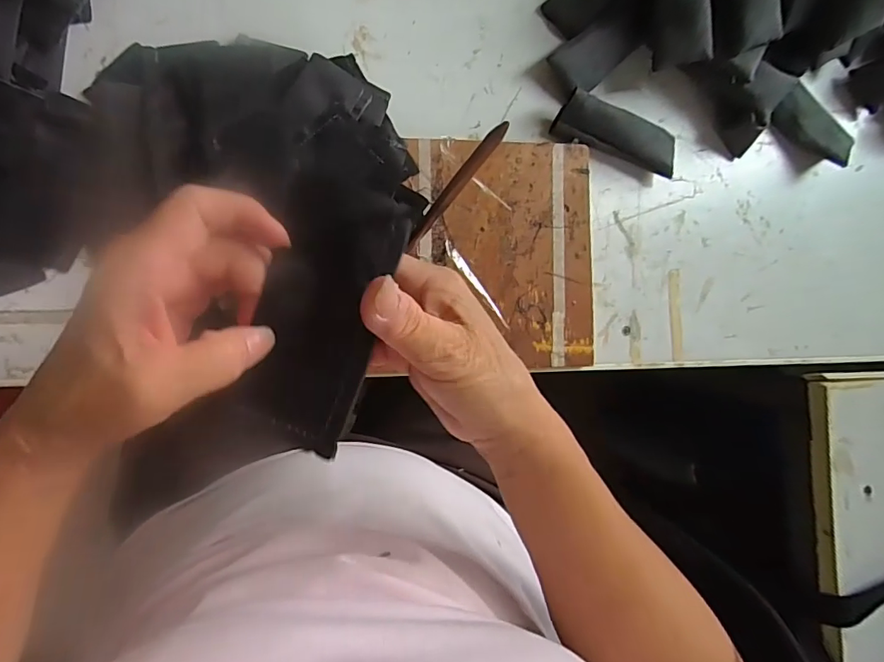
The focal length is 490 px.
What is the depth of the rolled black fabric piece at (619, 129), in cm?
39.1
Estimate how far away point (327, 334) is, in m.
0.204
